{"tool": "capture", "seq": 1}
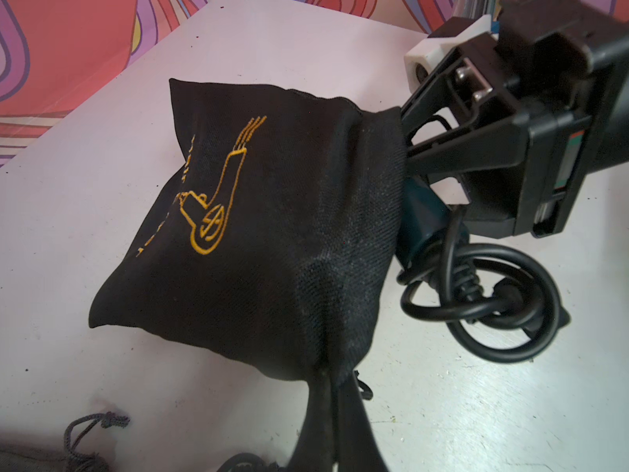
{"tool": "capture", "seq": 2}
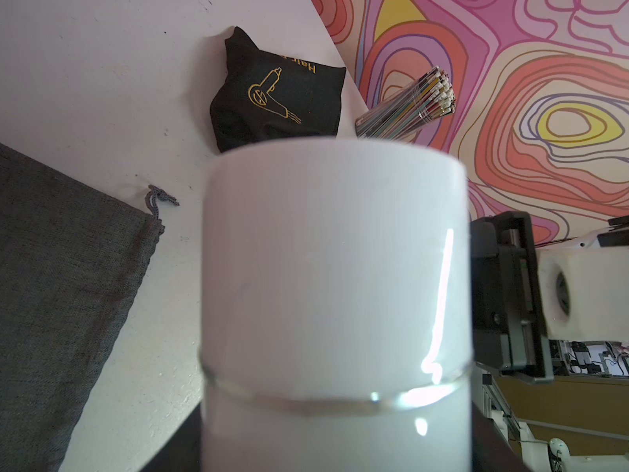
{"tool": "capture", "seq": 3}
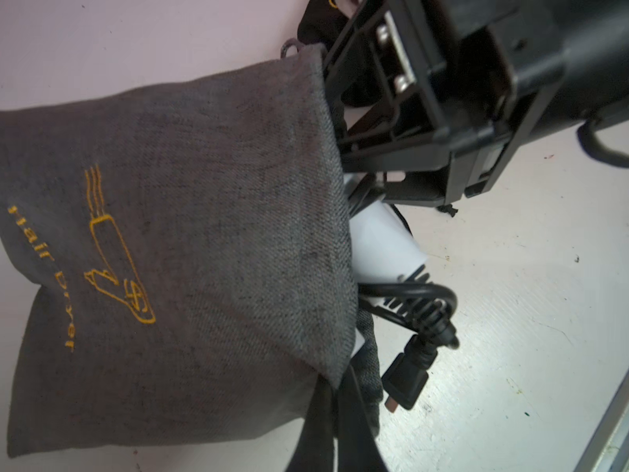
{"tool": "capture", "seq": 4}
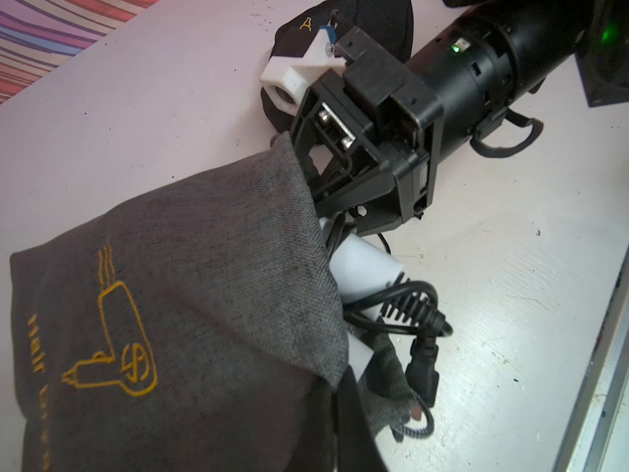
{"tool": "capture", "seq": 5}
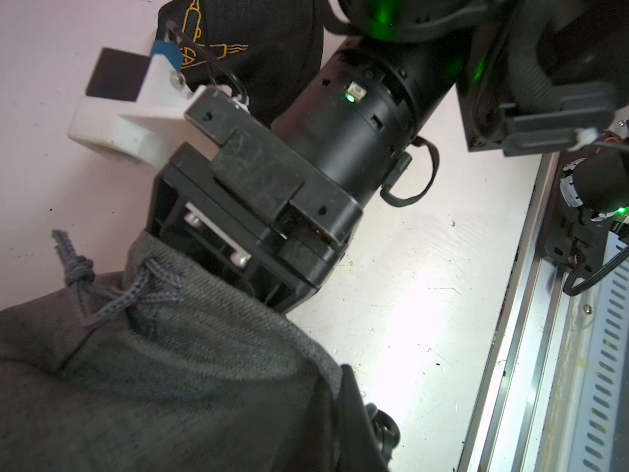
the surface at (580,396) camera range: 242 millimeters
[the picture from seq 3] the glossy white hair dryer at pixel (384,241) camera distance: 105 millimeters
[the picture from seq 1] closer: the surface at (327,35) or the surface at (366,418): the surface at (366,418)
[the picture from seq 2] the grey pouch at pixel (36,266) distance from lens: 200 millimeters
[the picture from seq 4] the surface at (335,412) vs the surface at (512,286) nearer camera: the surface at (335,412)
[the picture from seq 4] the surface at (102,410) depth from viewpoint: 149 millimeters
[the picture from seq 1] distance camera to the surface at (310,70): 391 millimeters
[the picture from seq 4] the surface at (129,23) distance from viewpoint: 427 millimeters
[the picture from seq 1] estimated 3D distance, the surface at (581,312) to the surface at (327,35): 474 millimeters
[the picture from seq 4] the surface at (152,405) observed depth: 133 millimeters
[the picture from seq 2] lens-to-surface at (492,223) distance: 167 millimeters
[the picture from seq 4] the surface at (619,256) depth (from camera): 237 millimeters
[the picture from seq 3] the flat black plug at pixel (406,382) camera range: 123 millimeters
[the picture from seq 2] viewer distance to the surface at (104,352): 212 millimeters
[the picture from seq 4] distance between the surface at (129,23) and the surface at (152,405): 527 millimeters
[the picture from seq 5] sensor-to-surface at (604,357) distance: 252 millimeters
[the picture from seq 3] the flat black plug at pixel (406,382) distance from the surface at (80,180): 179 millimeters
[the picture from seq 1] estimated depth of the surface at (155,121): 377 millimeters
